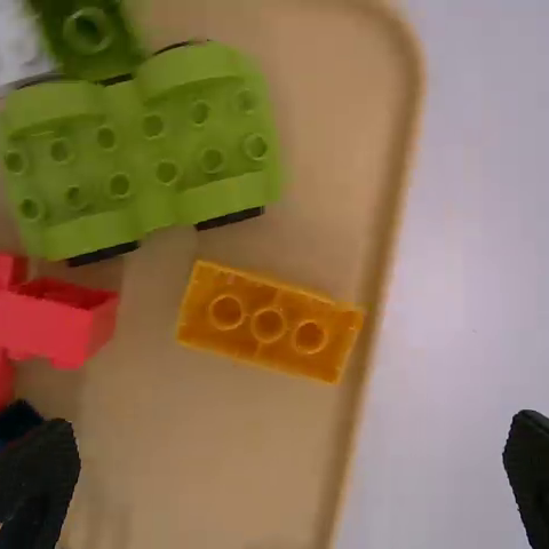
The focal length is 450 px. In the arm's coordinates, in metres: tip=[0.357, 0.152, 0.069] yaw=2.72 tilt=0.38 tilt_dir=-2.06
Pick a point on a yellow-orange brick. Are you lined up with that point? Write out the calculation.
Yellow-orange brick: at (268, 326)
Going straight down, the gripper lands at: (286, 352)
Error right in the picture ≈ -0.007 m
Error up in the picture ≈ 0.010 m
Picture right, in the arm's axes = (cos(yaw), sin(yaw)) = (cos(2.72), sin(2.72)) = (-0.912, 0.409)
Picture up, in the arm's axes = (-sin(yaw), cos(yaw)) = (-0.409, -0.912)
Move = error right × picture right + error up × picture up = -0.007 × (-0.912, 0.409) + 0.010 × (-0.409, -0.912) = (0.002, -0.012) m
New position = tip + move = (0.357, 0.152) + (0.002, -0.012) = (0.359, 0.140) m
Distance to move = √(0.002² + (-0.012)²) = 0.012 m
Lined up (within 0.02 m)? 0.012 < 0.02, so yes
